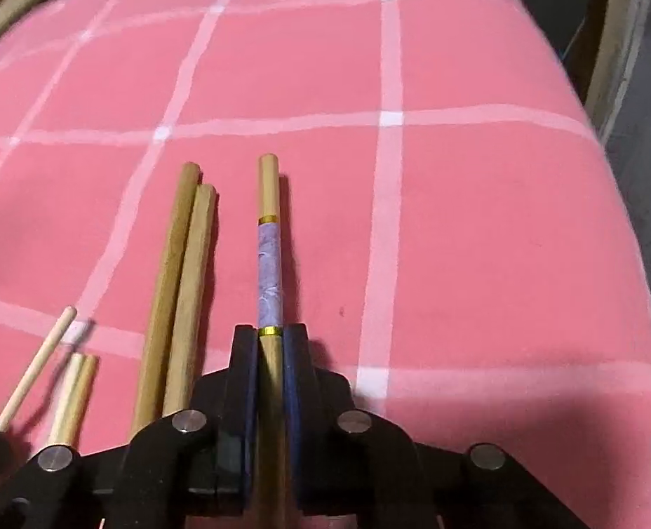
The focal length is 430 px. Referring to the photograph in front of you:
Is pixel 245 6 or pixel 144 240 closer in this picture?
pixel 144 240

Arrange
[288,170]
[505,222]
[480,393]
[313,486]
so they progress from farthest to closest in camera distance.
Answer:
[288,170]
[505,222]
[480,393]
[313,486]

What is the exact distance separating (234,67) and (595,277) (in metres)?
0.192

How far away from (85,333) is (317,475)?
4.51 inches

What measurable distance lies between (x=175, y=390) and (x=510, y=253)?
0.385 ft

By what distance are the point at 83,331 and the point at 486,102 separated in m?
0.189

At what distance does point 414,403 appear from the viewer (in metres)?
0.122

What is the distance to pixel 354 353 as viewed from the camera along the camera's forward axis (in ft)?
0.433

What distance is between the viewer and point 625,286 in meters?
0.127

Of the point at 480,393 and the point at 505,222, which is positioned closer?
the point at 480,393

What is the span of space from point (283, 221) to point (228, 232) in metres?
0.021

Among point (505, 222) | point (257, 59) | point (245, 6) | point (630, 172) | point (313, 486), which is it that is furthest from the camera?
point (630, 172)

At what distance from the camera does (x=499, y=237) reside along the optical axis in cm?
14.2

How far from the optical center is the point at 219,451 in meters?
0.073

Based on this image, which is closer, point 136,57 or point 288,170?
point 288,170

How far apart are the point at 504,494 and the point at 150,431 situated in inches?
2.64

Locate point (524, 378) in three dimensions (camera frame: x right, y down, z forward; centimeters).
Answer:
(6.1, 3.5, 11.9)

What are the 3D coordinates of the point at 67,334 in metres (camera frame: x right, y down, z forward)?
(-0.098, 0.029, 0.144)

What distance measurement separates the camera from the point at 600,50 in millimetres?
652

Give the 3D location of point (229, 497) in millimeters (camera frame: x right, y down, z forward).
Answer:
(-15, 40, 64)

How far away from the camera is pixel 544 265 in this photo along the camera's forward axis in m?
0.135

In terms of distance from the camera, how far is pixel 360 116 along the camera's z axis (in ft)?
0.572

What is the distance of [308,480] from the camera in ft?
0.229
